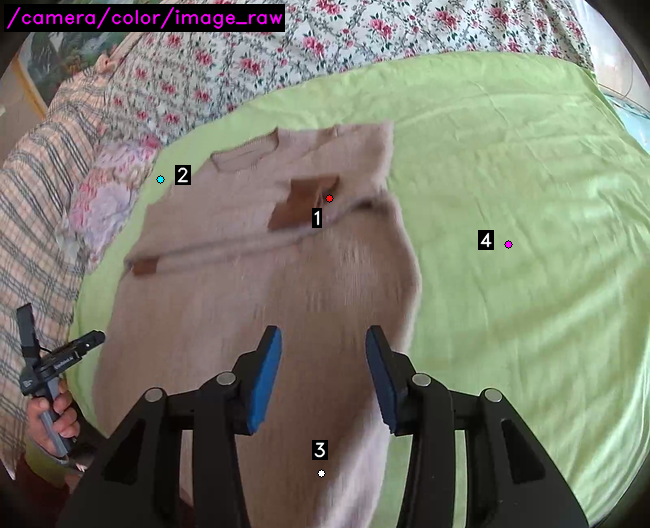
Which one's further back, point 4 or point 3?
Point 4.

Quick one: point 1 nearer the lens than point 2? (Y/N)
Y.

